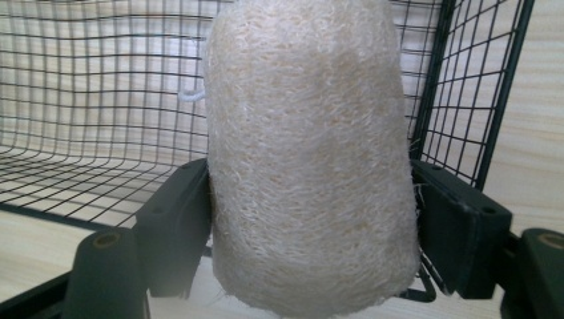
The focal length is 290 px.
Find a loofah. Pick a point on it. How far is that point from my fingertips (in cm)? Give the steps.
Where the fingertips would meet: pixel (304, 176), depth ≈ 11.2 cm
Loofah: pixel (315, 249), depth ≈ 7.1 cm
Ahead = object depth - fingertip depth = 7.1 - 11.2 = -4.1 cm
Right of the fingertips ≈ 0.0 cm
Down from the fingertips ≈ 1.6 cm
Straight-line distance = √(ahead² + right² + down²) = √((-4.1)² + 0.0² + 1.6²) = 4.4 cm
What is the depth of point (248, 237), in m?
0.075
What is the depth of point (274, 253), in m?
0.072
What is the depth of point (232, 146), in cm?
7.4
